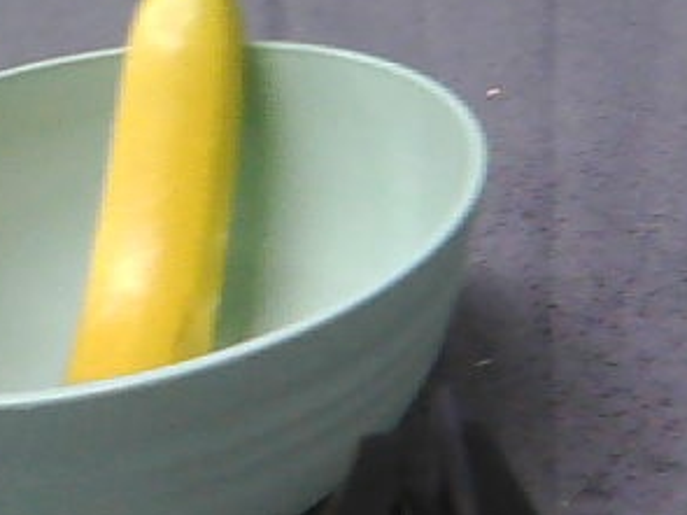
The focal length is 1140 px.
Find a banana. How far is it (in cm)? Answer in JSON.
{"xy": [157, 278], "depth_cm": 34.2}
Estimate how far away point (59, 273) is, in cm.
39.1
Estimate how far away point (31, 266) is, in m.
0.387
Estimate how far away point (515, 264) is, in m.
0.446
